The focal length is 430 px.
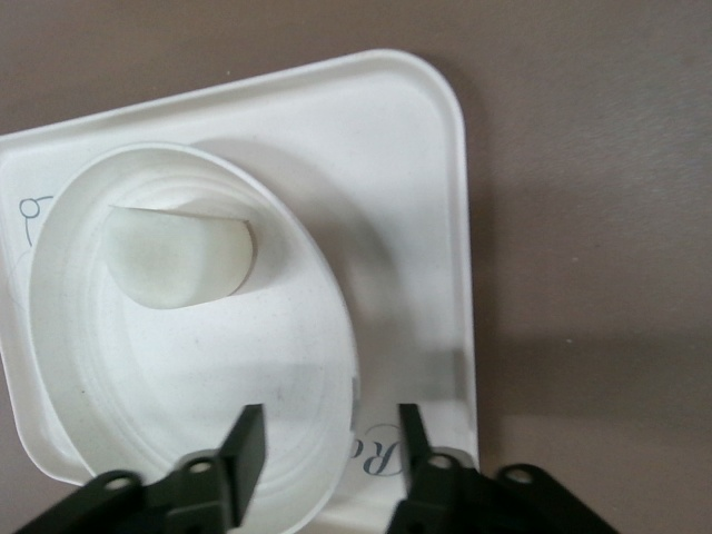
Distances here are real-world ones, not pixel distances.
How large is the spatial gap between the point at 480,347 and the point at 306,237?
89 mm

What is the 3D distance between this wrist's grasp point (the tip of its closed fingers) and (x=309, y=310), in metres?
0.06

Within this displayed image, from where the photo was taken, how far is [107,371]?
0.26 metres

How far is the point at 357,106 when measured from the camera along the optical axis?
177 mm

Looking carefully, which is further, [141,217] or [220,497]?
[141,217]

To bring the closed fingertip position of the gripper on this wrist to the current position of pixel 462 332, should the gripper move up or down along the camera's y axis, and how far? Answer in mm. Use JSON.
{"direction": "up", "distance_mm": 34}

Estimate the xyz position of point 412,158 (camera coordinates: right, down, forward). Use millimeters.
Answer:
(21, -44, 172)

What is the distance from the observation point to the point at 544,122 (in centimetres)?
15.8

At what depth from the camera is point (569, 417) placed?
0.17 meters

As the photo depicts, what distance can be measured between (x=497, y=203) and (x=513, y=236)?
1.4 centimetres

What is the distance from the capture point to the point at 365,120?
0.18 metres

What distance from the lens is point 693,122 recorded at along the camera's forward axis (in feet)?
0.46

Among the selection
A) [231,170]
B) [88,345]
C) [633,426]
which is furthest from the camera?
[88,345]

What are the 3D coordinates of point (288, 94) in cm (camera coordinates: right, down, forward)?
(-3.1, -7.7, 19.0)

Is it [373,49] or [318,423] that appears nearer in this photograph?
[373,49]

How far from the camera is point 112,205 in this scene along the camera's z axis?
8.82 inches

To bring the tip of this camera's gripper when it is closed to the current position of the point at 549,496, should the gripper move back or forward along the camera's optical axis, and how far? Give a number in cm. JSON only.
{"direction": "back", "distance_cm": 6.6}

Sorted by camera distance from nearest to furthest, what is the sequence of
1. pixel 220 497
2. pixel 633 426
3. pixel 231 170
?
pixel 220 497 < pixel 633 426 < pixel 231 170

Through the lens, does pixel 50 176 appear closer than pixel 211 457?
No

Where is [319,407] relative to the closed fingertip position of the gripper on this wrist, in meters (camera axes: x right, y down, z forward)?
(-0.008, 0.009, 0.048)

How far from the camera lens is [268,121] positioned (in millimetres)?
197

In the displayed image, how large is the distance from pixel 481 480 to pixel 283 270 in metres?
0.13

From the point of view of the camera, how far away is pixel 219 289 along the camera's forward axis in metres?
0.20

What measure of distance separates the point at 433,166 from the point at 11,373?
0.32 metres

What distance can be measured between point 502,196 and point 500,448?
107 millimetres

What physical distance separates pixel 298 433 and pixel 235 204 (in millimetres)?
120

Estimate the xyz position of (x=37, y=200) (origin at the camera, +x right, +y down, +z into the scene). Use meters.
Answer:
(-0.203, -0.043, 0.269)
